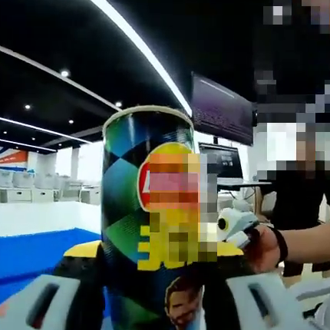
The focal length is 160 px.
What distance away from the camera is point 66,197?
2.282 m

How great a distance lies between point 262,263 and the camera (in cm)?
20.2

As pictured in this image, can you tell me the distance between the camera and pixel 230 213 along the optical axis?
0.938ft

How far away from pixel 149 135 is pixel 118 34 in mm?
2536

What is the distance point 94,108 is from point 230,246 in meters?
4.475

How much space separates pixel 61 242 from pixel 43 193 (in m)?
2.318

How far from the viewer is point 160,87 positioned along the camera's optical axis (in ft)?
10.273

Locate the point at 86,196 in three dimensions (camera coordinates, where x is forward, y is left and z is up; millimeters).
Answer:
(2687, 1439, -590)

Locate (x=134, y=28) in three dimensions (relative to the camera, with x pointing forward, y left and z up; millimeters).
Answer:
(1312, 305, 1533)

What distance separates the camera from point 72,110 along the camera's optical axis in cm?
370.7

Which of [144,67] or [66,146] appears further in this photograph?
[66,146]

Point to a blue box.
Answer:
(17,261)

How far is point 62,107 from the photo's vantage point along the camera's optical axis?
3490 millimetres

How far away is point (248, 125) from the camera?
105.5 cm

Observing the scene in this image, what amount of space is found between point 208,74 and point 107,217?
3.134 meters

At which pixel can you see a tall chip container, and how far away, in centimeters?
(154,224), 7.7 centimeters

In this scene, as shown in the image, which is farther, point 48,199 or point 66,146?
point 66,146

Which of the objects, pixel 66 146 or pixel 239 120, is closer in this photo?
pixel 239 120

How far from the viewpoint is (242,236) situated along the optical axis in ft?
0.654
